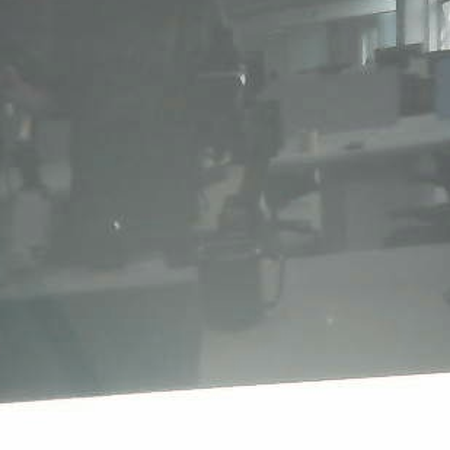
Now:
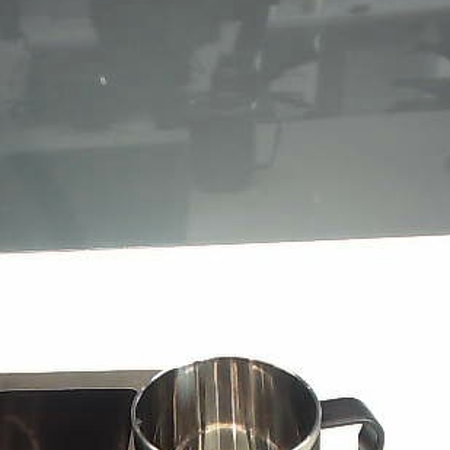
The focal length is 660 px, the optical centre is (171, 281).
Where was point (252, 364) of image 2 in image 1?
out of view
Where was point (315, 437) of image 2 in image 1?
out of view
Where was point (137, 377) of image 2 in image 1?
out of view
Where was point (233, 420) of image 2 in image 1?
out of view
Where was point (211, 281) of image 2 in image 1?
[223, 424]
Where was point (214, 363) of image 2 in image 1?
out of view
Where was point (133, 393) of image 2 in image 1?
out of view
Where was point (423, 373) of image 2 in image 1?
out of view
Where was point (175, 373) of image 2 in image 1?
out of view
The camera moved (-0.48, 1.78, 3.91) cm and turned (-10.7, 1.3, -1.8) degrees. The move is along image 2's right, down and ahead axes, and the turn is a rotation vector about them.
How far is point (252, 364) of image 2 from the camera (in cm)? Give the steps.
Match in image 1: out of view, so can't triangulate
Estimated depth ~ 32.6 cm
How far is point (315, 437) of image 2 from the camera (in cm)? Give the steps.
Match in image 1: out of view, so can't triangulate
Estimated depth ~ 27.9 cm
